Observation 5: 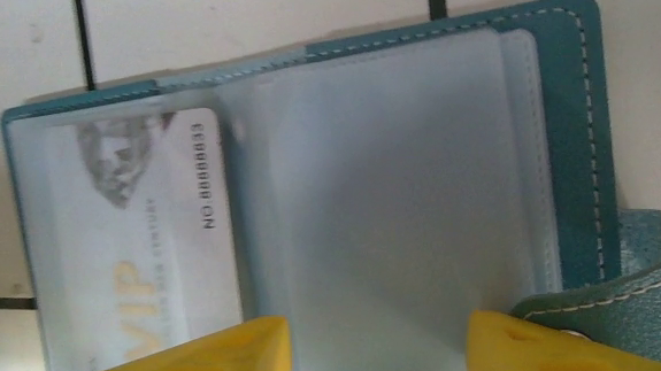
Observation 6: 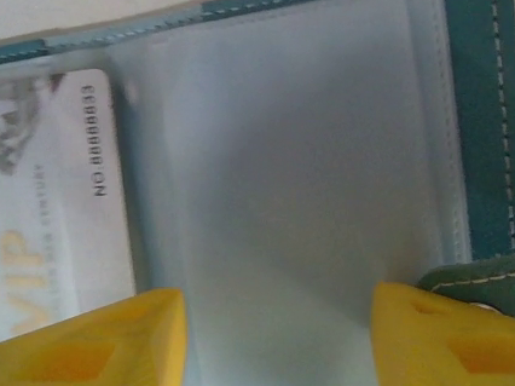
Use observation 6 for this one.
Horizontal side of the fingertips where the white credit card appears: left
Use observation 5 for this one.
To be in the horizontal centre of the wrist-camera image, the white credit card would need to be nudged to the right.
